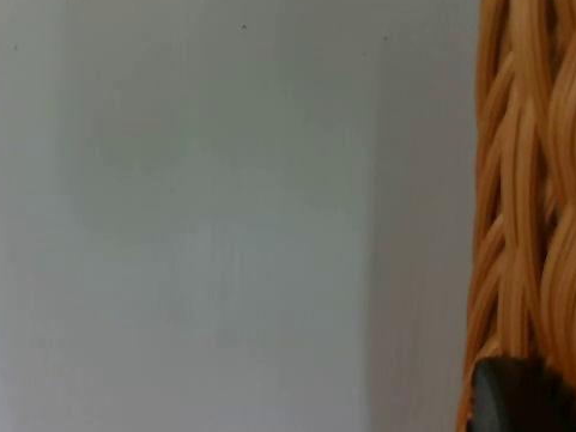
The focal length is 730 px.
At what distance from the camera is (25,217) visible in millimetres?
181

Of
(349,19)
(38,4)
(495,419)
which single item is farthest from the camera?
(349,19)

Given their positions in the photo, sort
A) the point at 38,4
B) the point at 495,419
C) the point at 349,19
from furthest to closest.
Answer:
1. the point at 349,19
2. the point at 38,4
3. the point at 495,419

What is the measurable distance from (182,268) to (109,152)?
0.131 ft

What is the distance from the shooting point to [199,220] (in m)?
0.204

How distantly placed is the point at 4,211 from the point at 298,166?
0.270 ft

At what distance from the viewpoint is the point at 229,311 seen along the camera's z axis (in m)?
0.217

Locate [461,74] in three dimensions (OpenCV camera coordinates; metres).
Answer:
(0.054, -0.044, 0.233)

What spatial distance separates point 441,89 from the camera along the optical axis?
0.758ft

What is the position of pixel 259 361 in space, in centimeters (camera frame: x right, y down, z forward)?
(-0.9, 4.5, 22.6)

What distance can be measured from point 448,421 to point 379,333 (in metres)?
0.053

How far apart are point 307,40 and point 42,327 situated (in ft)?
0.345

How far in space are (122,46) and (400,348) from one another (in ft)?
0.455

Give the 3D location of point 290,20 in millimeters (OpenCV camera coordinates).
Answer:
(1, -53, 200)

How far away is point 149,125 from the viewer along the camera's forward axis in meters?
0.190

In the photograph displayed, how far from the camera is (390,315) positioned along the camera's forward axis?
0.248 m

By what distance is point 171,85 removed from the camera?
19.0 cm

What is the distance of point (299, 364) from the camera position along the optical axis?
234 millimetres

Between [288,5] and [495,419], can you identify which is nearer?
[495,419]

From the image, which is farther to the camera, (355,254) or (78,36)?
(355,254)

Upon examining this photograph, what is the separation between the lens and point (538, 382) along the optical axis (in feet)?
0.429
